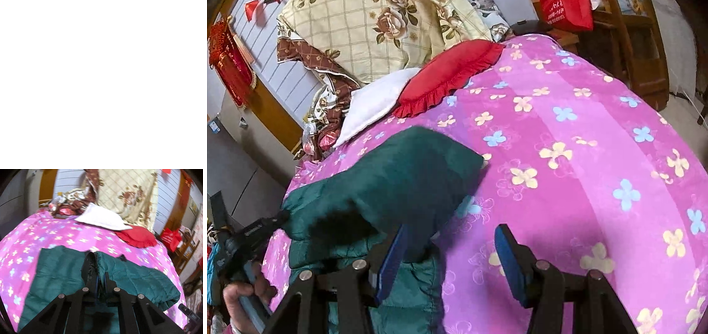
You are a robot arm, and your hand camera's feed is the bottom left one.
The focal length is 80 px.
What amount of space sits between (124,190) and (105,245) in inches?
27.93

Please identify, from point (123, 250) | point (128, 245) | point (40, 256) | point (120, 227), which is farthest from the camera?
point (120, 227)

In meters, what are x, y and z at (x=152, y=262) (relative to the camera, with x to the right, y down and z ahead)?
(0.326, 0.055, 0.419)

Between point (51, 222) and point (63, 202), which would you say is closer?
point (51, 222)

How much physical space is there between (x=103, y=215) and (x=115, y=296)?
0.612m

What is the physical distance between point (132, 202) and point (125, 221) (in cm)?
25.9

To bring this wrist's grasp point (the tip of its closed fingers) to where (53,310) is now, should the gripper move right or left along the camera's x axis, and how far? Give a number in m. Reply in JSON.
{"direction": "left", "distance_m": 0.045}

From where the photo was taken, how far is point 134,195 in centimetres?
59.5

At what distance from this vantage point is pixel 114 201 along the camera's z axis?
724 millimetres

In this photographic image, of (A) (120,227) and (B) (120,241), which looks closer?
(B) (120,241)

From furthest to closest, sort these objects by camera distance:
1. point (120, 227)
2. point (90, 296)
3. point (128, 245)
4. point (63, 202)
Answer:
point (63, 202) → point (120, 227) → point (128, 245) → point (90, 296)

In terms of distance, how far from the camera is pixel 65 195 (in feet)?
2.022

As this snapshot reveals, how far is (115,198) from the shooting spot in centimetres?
69.8

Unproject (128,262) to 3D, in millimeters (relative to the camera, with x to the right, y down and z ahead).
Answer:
(109, 33, 304)

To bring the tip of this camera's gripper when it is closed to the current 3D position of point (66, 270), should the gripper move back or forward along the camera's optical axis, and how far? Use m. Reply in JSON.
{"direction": "forward", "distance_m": 0.075}

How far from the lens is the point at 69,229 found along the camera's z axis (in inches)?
18.11

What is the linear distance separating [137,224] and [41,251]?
2.880 ft

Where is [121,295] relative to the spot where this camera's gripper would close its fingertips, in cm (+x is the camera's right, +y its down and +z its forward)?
(2.1, 0.7, -6.0)

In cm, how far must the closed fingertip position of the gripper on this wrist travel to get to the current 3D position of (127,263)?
19.3

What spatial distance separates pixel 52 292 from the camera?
0.491 feet

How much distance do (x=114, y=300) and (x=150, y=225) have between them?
0.916m

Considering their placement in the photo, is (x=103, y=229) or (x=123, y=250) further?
(x=103, y=229)

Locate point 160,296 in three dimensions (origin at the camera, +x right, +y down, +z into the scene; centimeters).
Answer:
(19.4, 13.9, 17.2)

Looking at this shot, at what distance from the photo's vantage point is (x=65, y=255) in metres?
0.246

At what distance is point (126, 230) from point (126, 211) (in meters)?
0.384

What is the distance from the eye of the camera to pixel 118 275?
0.216 m

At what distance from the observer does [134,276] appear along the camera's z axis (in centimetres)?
23.3
